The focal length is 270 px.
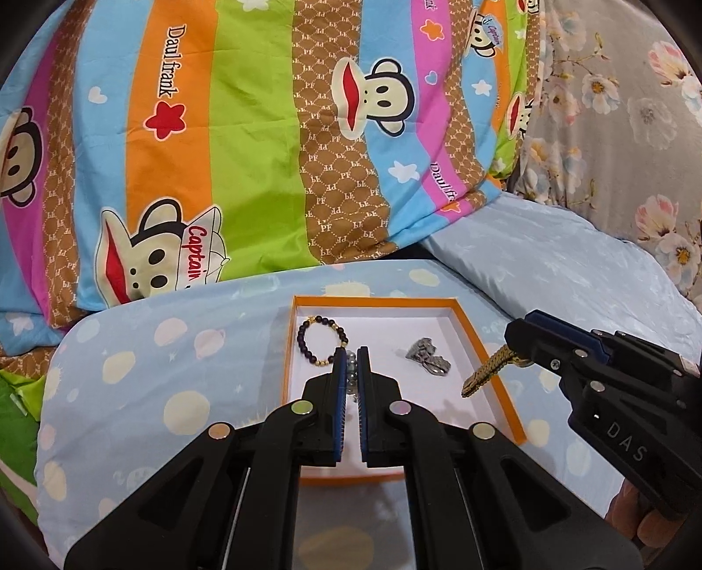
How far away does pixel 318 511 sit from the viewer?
148 mm

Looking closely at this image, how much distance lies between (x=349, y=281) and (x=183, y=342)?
0.780 feet

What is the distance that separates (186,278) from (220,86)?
0.314 metres

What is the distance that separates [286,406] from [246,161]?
0.380 metres

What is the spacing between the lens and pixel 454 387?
0.256 m

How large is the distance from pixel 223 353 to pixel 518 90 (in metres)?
1.122

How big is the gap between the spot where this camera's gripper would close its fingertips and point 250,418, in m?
0.145

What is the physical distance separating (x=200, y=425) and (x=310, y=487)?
11.1 cm

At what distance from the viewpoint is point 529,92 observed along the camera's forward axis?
0.624 meters

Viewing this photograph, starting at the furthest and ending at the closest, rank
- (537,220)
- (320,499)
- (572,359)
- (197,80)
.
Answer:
(537,220)
(197,80)
(320,499)
(572,359)

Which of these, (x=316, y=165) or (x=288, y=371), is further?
(x=316, y=165)

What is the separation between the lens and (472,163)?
0.606m

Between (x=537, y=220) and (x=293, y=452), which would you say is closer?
(x=293, y=452)

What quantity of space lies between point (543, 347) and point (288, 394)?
0.203m

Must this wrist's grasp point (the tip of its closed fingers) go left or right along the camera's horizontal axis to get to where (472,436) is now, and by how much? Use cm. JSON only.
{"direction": "right", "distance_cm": 3.4}

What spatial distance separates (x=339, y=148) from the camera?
0.441m

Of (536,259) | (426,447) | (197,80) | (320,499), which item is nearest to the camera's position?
(426,447)

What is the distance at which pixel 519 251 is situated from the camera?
0.465 metres

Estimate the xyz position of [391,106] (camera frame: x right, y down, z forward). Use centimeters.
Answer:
(8.5, -36.8, 46.3)

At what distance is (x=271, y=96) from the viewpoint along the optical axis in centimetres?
35.6

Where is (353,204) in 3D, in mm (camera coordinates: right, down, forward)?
(5, -138, 451)

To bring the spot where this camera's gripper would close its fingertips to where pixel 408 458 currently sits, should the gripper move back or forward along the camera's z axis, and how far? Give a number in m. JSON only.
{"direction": "back", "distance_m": 0.068}

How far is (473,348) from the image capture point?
284mm

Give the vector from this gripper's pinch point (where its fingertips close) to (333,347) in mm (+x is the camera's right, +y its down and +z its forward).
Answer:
(-19, 34, 158)

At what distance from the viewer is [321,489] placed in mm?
163

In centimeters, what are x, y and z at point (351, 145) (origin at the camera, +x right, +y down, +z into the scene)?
(0.2, -25.7, 45.2)

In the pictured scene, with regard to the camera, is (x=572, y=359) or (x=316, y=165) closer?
(x=572, y=359)
